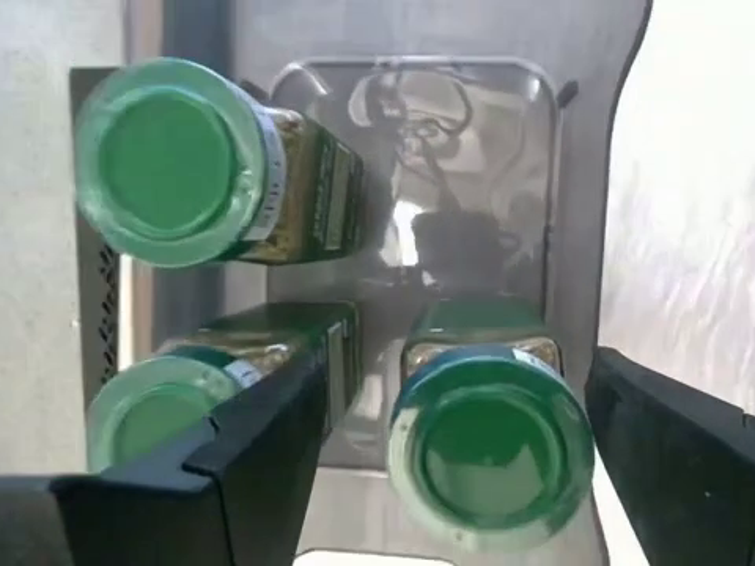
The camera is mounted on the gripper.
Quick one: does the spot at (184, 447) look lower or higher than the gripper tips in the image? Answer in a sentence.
In the image, the spot at (184, 447) appears lower than the gripper tips.
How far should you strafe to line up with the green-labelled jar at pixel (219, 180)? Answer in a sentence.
In the left-right direction, the green-labelled jar at pixel (219, 180) is displaced from the claw by 4.7 centimeters left.
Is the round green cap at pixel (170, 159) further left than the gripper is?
yes
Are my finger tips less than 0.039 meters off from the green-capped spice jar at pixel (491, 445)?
yes
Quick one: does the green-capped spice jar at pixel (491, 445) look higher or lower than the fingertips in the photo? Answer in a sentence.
In the photo, the green-capped spice jar at pixel (491, 445) appears lower than the fingertips.
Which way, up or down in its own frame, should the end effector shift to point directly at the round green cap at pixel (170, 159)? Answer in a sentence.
In the end effector's frame, the vertical direction toward the round green cap at pixel (170, 159) is up.
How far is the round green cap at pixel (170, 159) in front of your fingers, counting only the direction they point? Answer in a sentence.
Measured along the approach axis, the fingertips are short of the round green cap at pixel (170, 159) by 0.7 centimeters.
